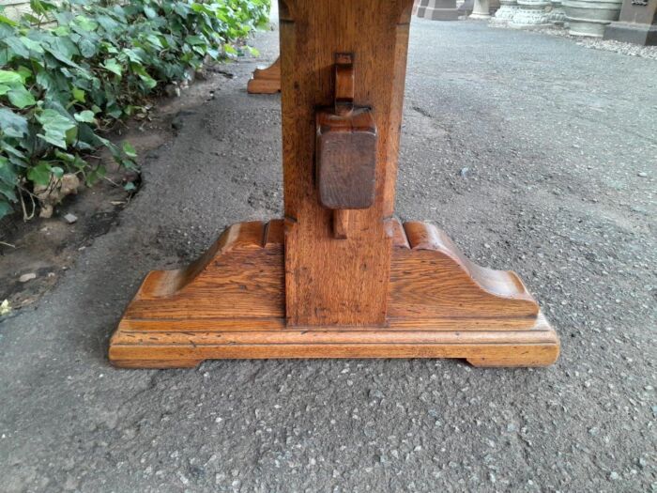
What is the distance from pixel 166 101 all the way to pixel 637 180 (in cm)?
273

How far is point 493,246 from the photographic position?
6.11 ft

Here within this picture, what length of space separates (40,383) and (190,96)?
106 inches

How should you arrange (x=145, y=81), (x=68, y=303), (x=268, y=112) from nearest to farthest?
(x=68, y=303), (x=145, y=81), (x=268, y=112)

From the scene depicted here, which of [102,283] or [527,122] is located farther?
[527,122]

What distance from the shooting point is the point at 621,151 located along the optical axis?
2.79m

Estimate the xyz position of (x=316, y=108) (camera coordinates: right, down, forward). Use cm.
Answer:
(-2, -27, 100)

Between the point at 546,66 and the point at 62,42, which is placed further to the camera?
the point at 546,66

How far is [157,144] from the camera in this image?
2691mm

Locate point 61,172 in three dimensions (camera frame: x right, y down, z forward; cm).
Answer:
(-86, -24, 165)

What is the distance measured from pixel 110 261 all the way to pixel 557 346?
134 cm

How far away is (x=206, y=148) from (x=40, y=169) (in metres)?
1.14

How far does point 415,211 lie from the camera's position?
2.12 meters

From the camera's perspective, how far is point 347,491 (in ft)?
3.15

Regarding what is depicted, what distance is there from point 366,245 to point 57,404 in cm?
76

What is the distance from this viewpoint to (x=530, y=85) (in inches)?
167

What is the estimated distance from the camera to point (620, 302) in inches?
60.7

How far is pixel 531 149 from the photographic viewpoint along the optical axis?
110 inches

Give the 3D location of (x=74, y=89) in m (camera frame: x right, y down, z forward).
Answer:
(-0.91, -0.56, 1.84)

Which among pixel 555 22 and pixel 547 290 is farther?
pixel 555 22

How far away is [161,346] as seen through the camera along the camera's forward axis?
47.4 inches

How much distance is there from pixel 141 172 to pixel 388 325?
62.6 inches

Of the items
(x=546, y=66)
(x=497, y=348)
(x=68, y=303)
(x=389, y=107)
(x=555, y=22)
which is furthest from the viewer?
(x=555, y=22)
